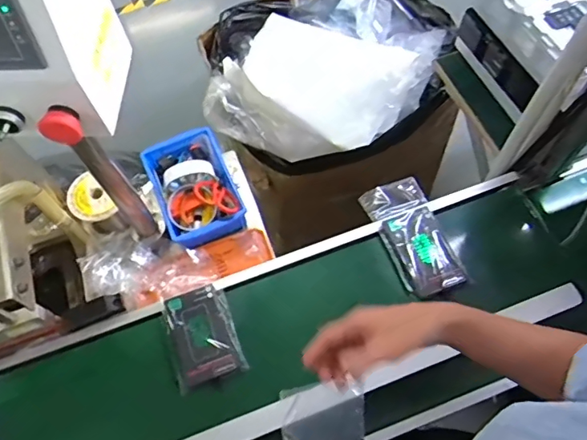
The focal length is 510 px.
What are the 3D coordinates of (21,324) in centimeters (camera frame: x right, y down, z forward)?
(-37.0, 14.1, 69.4)

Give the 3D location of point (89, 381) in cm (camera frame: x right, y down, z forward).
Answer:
(-30.7, 24.2, 76.9)

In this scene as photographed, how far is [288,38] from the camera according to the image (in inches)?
44.75

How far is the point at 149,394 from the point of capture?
789 mm

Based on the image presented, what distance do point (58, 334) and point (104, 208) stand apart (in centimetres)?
20.9

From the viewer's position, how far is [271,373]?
789 millimetres

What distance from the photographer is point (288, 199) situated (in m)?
1.21

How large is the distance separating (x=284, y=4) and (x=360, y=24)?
21.0cm

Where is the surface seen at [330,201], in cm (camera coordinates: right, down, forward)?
(8.9, -4.4, 122.5)

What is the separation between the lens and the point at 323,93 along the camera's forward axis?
43.33 inches

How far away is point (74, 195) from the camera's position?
85.0cm

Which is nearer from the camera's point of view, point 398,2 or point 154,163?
point 154,163

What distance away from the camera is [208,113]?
1.14 meters

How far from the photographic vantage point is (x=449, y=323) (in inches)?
19.41

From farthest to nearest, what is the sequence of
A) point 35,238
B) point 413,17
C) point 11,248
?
point 413,17 > point 35,238 > point 11,248

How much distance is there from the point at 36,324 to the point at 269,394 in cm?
35.1

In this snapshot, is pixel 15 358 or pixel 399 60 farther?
pixel 399 60

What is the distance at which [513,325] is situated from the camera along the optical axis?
0.50m

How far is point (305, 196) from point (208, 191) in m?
0.37

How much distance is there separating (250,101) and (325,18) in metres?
0.38

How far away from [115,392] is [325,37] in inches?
33.21

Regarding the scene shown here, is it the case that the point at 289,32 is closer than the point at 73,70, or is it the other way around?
the point at 73,70

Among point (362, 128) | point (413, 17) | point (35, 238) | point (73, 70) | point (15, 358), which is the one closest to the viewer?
point (73, 70)
